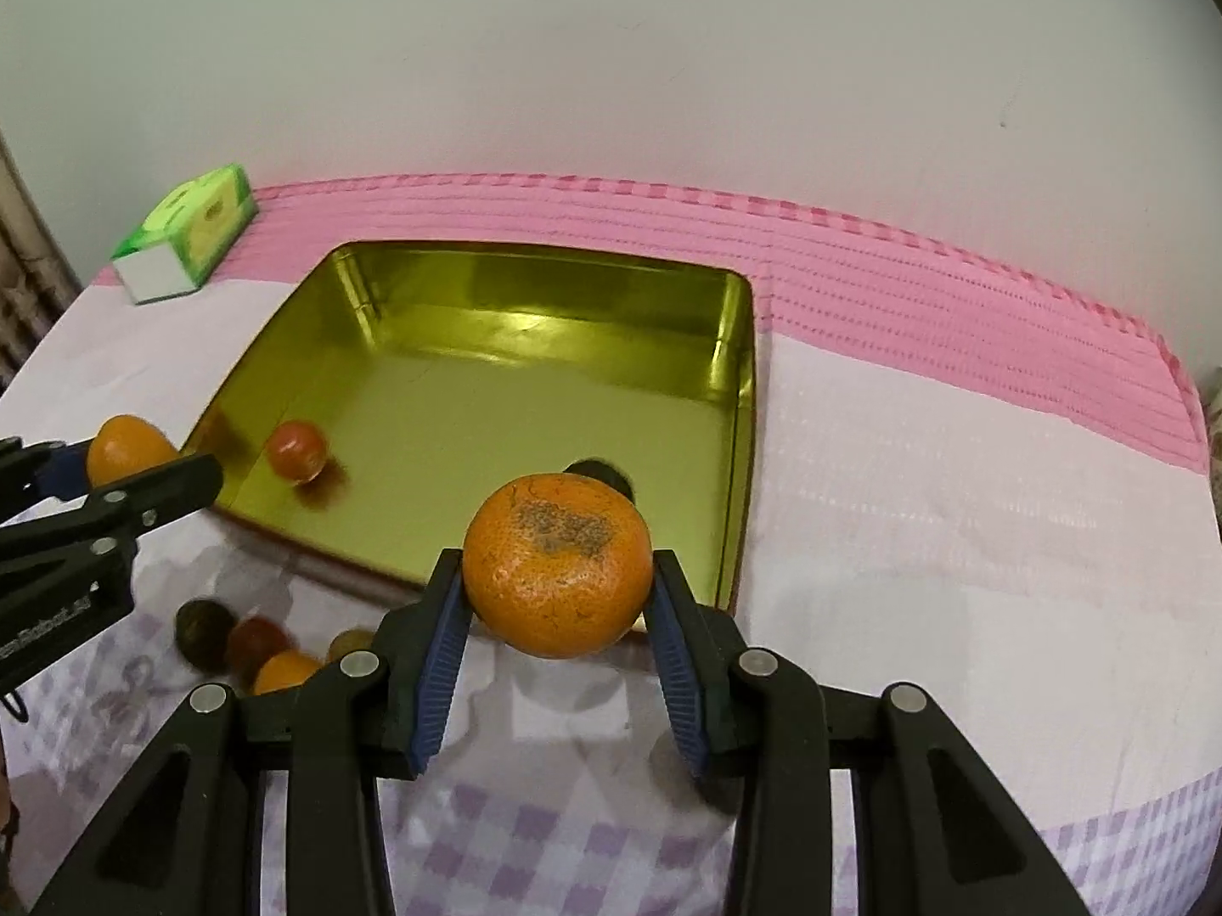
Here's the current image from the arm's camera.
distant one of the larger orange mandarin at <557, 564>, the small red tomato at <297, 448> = small red tomato
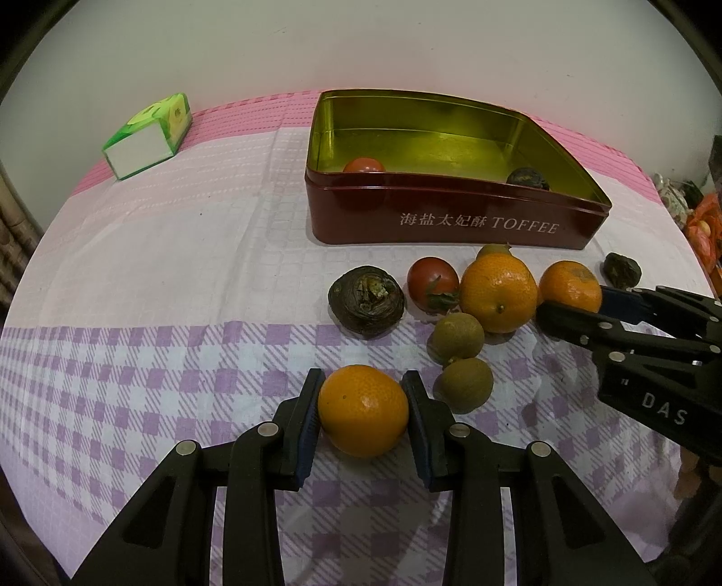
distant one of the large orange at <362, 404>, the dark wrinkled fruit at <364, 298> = dark wrinkled fruit
